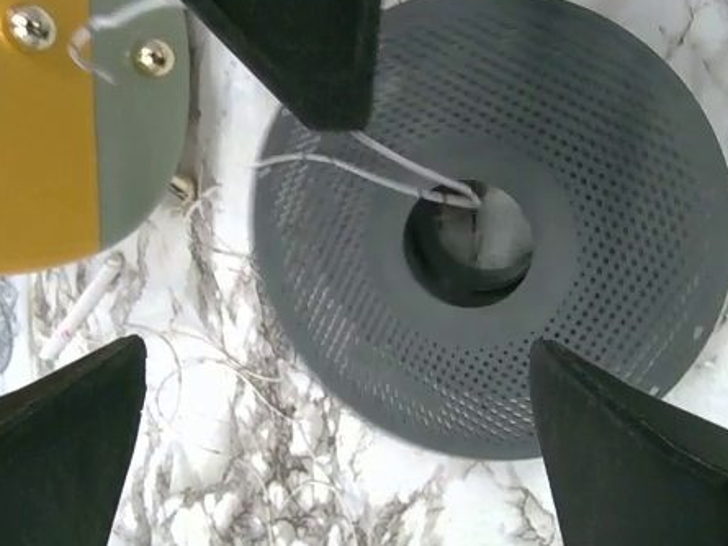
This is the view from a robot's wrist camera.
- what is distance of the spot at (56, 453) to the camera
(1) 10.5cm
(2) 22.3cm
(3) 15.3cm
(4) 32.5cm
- 1
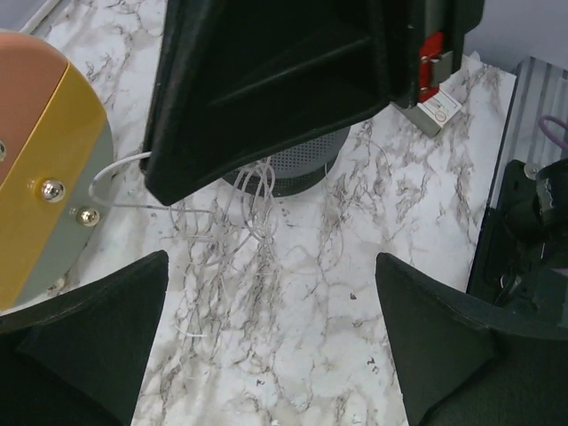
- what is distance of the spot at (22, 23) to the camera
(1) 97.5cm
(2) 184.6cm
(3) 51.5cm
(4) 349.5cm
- 3
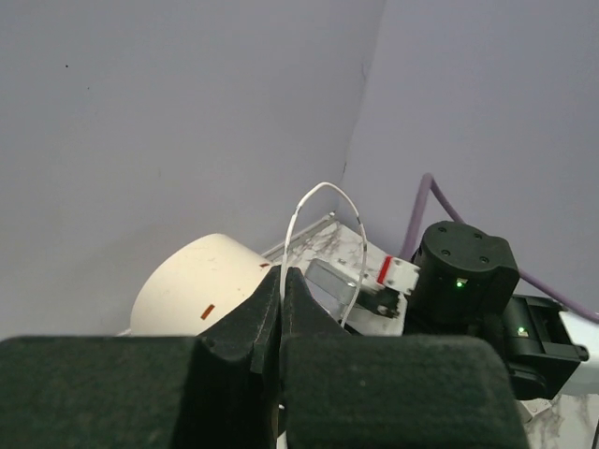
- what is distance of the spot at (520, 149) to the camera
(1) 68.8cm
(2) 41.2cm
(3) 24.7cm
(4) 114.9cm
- 1
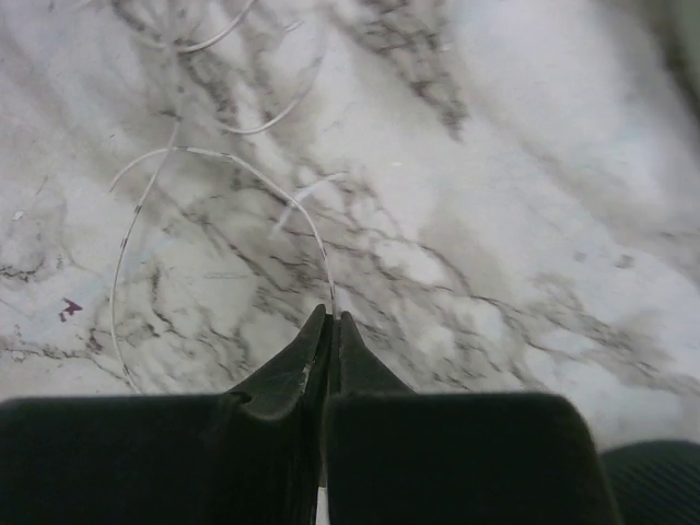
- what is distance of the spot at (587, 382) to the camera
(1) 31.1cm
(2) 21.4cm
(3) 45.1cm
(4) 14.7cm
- 2
